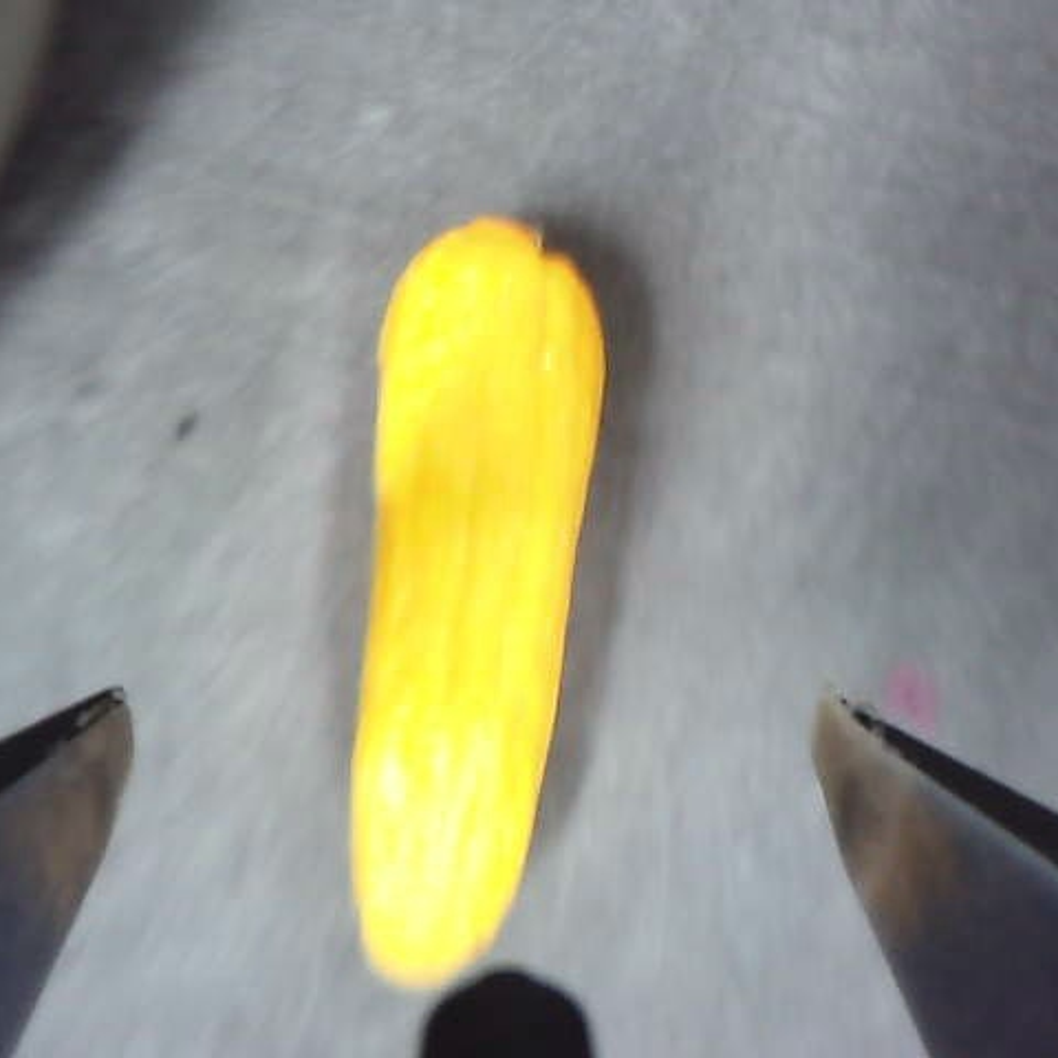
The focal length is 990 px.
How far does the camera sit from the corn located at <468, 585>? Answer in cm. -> about 17 centimetres
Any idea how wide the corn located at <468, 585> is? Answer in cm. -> about 4 centimetres
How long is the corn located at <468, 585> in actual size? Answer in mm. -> about 137 millimetres
